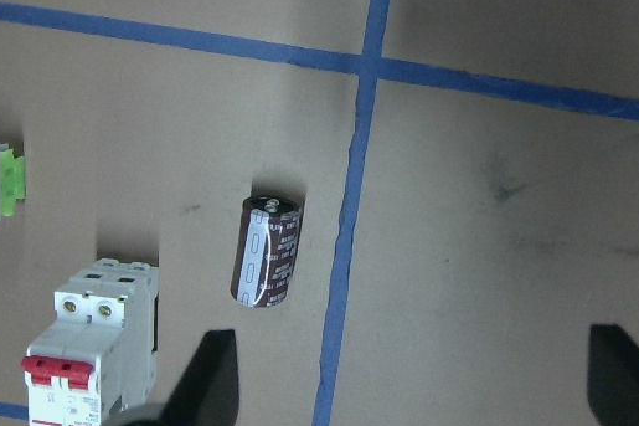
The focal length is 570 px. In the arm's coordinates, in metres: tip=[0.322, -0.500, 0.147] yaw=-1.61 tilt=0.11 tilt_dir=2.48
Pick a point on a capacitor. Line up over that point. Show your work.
Capacitor: pixel (269, 219)
Spot straight below the gripper: (404, 187)
Gap right in the picture ≈ -0.066 m
Gap up in the picture ≈ -0.008 m
Picture right, in the arm's axes = (cos(yaw), sin(yaw)) = (cos(-1.61), sin(-1.61)) = (-0.039, -0.999)
Picture up, in the arm's axes = (-sin(yaw), cos(yaw)) = (0.999, -0.039)
Move = gap right × picture right + gap up × picture up = -0.066 × (-0.039, -0.999) + (-0.008) × (0.999, -0.039) = (-0.005, 0.066) m
Goal = tip + move = (0.322, -0.500) + (-0.005, 0.066) = (0.317, -0.434) m
Distance to move = √((-0.005)² + 0.066²) = 0.066 m
Lined up before the move (within 0.02 m)? 0.066 ≥ 0.02, so no
